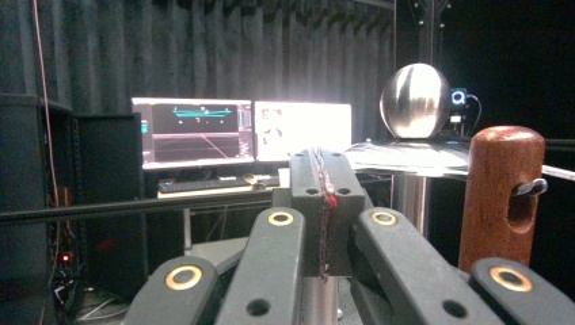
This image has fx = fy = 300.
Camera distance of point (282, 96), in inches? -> 82.7in.
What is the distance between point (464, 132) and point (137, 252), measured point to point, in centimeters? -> 167.1cm.
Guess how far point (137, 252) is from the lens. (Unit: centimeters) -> 147.5cm.
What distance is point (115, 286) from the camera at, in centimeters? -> 160.7cm.
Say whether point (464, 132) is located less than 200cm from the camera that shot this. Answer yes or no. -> Yes.
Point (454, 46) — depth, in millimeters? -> 1321mm.
